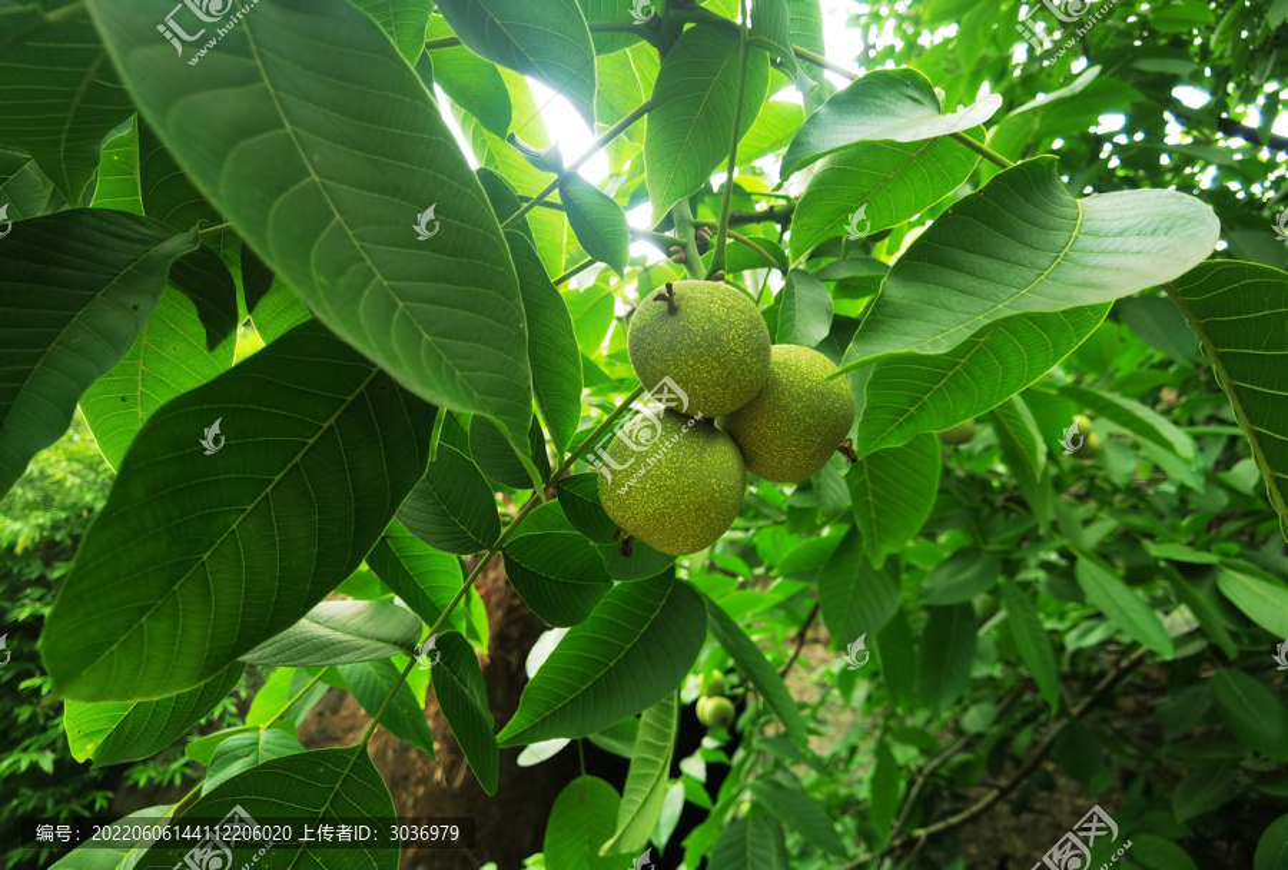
[request] How much is the distance from pixel (246, 523) to the green leaf located at (231, 508), in millimeters?
[reply] ~5 millimeters
[request] What's the depth of the green walnut located at (671, 481) in this frame, in millimeters?
[reply] ~242 millimeters
[request] Tell me how far into the scene the thin stem located at (583, 159) sits, measured from the camera. Answer in millimeters.
[reply] ~268 millimeters
[request] am i right that pixel (809, 389) is further from camera than pixel (369, 435)
Return a boolean.
[reply] true
[request] Is pixel (246, 523) more than 100 millimeters from where the picture was taken? Return a boolean.
[reply] true
